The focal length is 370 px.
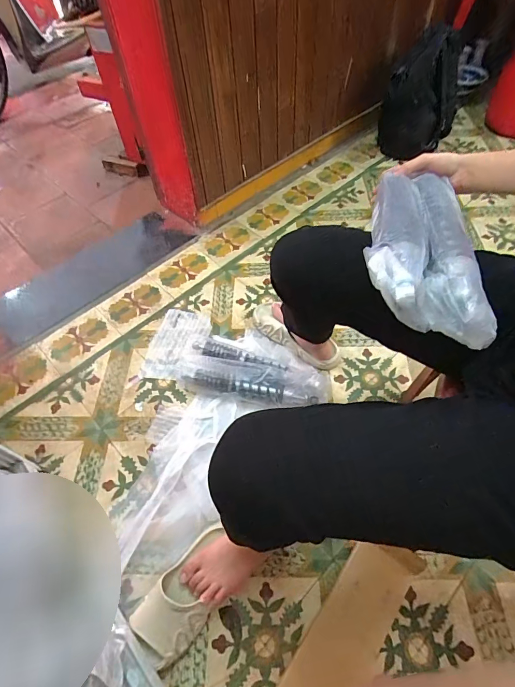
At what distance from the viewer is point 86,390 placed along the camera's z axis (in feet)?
3.294

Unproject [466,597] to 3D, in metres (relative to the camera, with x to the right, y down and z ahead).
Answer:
(0.401, 0.487, 0.713)

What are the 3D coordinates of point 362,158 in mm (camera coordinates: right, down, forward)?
(445, -786, 1575)

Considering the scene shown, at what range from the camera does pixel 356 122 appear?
1552mm

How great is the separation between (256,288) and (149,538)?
73.8 cm

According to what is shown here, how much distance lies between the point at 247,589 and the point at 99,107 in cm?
258.9

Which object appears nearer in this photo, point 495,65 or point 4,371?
point 4,371

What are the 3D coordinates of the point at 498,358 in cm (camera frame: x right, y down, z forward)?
(30.5, 1.9, 47.1)

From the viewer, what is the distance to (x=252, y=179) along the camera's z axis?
134.9 cm

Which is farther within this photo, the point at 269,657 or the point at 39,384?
the point at 39,384

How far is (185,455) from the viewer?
0.855 meters

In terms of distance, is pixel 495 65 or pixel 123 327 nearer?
pixel 123 327

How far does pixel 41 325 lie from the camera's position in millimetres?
1232

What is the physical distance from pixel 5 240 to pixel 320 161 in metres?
1.347

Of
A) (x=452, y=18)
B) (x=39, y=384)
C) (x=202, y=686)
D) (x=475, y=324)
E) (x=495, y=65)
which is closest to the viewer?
(x=475, y=324)

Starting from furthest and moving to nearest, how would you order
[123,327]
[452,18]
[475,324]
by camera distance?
[452,18]
[123,327]
[475,324]

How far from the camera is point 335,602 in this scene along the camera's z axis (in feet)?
2.268

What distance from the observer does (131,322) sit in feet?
3.681

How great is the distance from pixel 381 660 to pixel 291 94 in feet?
4.904

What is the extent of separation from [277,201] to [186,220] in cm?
35.5

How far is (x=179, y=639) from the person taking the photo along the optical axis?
0.659 metres

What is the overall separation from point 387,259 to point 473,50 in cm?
190.7

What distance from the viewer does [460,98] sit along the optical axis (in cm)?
170.8
